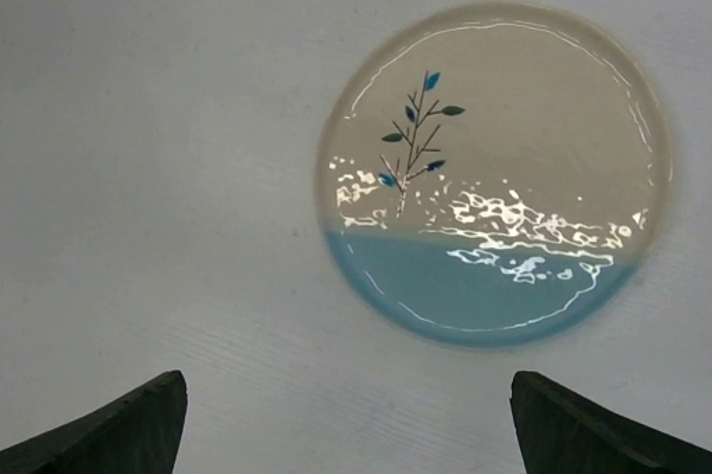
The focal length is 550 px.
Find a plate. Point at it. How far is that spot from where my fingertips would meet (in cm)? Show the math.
Where the fingertips would meet: pixel (345, 387), depth ≈ 14.9 cm
Plate: pixel (492, 173), depth ≈ 33.0 cm
Forward = object depth − fingertip depth = 33.0 − 14.9 = 18.1 cm
Right of the fingertips ≈ 8.6 cm
Down from the fingertips ≈ -10.1 cm
Distance = √(forward² + right² + down²) = √(18.1² + 8.6² + (-10.1)²) = 22.4 cm
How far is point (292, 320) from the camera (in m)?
0.362
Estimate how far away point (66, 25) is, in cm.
39.9
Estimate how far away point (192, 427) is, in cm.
38.0
